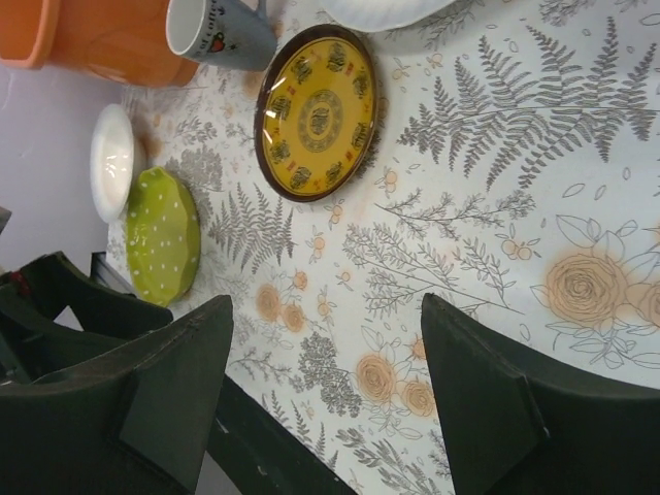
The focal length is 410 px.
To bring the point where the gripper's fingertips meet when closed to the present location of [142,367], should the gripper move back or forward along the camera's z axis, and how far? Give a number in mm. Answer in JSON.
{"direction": "back", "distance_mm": 68}

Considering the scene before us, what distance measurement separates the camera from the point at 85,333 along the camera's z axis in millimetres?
285

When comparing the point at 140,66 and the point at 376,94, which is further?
the point at 140,66

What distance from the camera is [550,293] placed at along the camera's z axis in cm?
24.3

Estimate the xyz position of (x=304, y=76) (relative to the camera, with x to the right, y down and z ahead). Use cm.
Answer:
(-2.4, -16.2, 37.3)

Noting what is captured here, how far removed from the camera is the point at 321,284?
0.373 m

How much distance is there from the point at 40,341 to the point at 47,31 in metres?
0.298

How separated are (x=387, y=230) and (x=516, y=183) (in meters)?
0.102

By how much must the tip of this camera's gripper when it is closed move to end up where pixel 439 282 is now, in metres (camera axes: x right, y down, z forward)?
(0.080, 0.003, 0.144)

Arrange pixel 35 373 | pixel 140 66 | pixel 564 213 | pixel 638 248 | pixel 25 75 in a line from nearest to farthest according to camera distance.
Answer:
pixel 638 248 → pixel 564 213 → pixel 35 373 → pixel 140 66 → pixel 25 75

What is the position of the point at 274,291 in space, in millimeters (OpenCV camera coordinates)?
(-57, 40, 418)

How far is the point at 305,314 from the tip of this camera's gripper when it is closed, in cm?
24.3

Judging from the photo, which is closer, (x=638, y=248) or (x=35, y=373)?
(x=638, y=248)

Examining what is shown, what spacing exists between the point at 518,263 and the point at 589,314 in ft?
0.158

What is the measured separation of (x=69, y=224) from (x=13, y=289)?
0.527 meters

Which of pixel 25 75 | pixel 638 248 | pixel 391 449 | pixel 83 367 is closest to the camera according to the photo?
pixel 83 367

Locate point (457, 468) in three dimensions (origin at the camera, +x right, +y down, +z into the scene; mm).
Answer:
(34, 59, 109)

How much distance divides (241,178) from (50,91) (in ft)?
1.413

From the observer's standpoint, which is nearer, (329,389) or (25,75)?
(329,389)

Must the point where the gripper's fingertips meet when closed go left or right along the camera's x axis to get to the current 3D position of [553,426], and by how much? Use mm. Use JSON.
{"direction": "right", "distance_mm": 36}

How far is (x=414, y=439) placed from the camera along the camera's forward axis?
0.311 metres

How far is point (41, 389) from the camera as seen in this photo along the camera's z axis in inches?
2.48

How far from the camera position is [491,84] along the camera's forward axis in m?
0.263

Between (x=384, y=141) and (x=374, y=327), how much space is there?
0.150m

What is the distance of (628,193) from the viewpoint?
216mm

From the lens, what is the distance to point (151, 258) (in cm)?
59.1

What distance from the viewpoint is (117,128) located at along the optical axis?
2.076 feet
